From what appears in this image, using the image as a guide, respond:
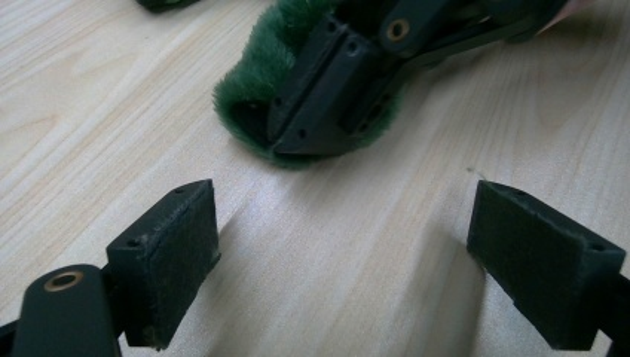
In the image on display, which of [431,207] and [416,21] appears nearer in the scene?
[416,21]

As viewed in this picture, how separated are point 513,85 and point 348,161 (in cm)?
8.0

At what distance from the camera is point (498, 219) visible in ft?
0.243

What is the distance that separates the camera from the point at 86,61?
0.462 ft

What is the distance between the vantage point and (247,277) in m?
0.098

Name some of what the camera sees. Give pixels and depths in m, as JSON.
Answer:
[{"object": "green plush cloth", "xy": [260, 67], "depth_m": 0.101}]

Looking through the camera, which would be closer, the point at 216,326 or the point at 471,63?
the point at 216,326

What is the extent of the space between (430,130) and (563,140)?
0.164 ft

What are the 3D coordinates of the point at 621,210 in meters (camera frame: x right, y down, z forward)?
(0.103, 0.011, 0.107)

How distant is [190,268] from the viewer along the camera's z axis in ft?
0.231

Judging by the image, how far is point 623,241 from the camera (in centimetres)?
10.2

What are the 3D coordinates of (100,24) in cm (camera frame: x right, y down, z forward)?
(-10.2, -7.3, 15.3)

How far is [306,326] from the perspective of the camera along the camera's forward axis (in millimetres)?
91

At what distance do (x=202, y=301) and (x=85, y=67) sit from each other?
0.382 ft

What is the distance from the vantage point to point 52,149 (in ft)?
0.392

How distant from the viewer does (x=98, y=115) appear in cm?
12.7

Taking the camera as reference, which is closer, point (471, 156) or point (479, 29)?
point (479, 29)

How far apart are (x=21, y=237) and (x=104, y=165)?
0.107ft
